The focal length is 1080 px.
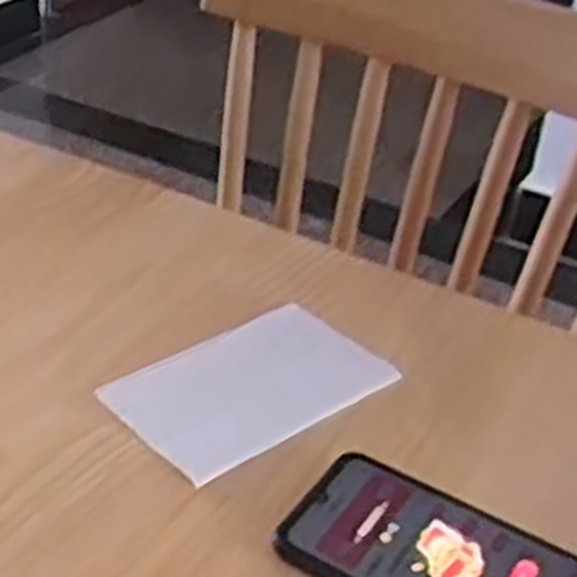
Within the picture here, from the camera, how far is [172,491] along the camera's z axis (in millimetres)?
503

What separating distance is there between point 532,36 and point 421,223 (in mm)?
150

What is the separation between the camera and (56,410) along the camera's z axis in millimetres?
547

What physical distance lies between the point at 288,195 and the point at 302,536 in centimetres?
41.3

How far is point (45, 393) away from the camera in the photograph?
0.557m

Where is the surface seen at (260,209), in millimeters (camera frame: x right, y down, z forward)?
(-23, -62, 864)

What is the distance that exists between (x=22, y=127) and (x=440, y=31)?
191.8cm

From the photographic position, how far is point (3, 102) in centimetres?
265.4

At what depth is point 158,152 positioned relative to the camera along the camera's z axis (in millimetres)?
2279

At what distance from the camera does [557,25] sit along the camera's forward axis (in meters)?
0.720

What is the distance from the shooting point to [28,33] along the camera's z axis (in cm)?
277.5

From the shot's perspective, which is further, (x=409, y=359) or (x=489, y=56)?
(x=489, y=56)

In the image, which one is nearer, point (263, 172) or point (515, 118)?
point (515, 118)

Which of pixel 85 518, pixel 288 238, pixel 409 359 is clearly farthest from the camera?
pixel 288 238

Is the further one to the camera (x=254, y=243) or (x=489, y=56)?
(x=489, y=56)

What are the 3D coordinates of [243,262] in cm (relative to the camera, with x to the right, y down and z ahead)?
(-2.8, -1.6, 66.3)

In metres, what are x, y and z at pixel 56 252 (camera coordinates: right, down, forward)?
(-0.140, -0.022, 0.645)

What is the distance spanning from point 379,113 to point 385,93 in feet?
0.052

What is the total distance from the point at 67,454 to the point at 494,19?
0.415 metres

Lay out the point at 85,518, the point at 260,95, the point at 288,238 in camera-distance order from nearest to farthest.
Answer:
the point at 85,518 < the point at 288,238 < the point at 260,95

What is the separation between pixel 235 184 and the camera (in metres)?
0.867

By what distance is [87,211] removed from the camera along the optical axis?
2.239 ft

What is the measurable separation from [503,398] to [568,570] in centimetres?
10.9
